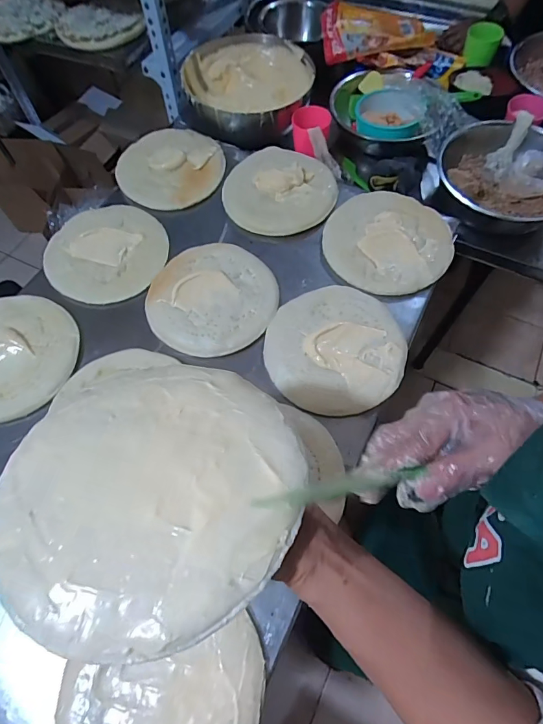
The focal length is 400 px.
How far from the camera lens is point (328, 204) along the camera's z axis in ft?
2.270

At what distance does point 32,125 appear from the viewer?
1833 millimetres

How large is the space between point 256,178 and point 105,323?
0.371 meters

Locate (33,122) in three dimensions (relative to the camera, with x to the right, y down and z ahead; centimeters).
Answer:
(-110.4, -111.0, 185.1)

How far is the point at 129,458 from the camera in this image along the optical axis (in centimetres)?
25.8

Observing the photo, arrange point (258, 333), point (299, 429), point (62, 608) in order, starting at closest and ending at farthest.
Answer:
point (62, 608) → point (299, 429) → point (258, 333)

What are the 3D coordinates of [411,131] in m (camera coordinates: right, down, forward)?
(0.277, -0.458, 0.791)

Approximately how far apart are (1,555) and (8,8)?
1.310 meters

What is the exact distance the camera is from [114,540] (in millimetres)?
226

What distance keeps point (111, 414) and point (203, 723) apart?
0.334 m

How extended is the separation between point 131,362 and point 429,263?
48.2 cm

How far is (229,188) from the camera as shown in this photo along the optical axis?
72.3 cm

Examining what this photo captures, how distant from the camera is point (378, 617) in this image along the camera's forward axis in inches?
9.56

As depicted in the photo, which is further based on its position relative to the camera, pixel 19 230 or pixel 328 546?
pixel 19 230

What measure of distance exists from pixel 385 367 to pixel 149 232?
45.9 cm

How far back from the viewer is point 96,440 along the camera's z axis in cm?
26.9

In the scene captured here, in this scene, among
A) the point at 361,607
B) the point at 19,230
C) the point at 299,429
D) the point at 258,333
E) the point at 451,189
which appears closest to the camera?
the point at 361,607

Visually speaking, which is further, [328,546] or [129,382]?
[129,382]

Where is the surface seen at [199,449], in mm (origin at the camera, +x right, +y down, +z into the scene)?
(-47, 58, 264)

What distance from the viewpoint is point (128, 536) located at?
227mm

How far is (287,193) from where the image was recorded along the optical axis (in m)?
0.715
